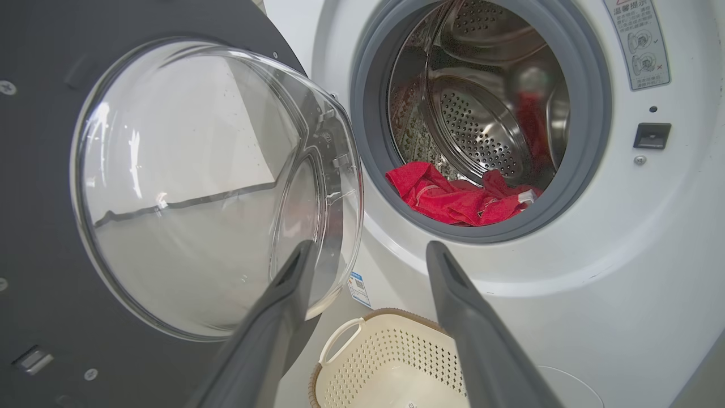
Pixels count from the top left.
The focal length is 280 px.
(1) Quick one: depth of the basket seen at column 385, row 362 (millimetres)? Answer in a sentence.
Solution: The camera is separated from the basket seen at column 385, row 362 by 534 mm.
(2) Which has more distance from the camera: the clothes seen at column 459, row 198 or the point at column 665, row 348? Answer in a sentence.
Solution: Of the two, the point at column 665, row 348 and the clothes seen at column 459, row 198, the farther is the clothes seen at column 459, row 198.
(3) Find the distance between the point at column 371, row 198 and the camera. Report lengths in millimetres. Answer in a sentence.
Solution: The distance between the lens and the point at column 371, row 198 is 486 mm.
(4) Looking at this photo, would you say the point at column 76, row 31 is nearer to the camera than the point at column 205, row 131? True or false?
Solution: true
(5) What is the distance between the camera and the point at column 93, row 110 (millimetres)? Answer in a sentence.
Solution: From where the picture was taken, the point at column 93, row 110 is about 159 mm away.
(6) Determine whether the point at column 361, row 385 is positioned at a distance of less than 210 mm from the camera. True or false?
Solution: false
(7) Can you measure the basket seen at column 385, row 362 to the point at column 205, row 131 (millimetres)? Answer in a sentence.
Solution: The basket seen at column 385, row 362 and the point at column 205, row 131 sit about 511 mm from each other.
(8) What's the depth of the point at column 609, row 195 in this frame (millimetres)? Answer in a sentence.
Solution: The point at column 609, row 195 sits 254 mm from the camera.
